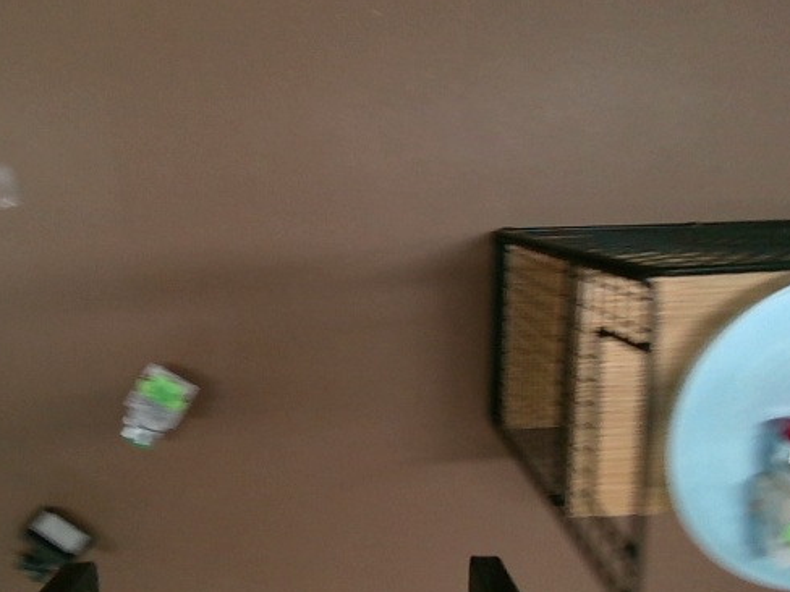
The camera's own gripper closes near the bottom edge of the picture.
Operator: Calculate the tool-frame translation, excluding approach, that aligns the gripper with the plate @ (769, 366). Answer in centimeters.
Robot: Right by 24.7 cm / up by 3.1 cm.
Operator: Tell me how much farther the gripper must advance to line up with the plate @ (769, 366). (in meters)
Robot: 0.173 m.
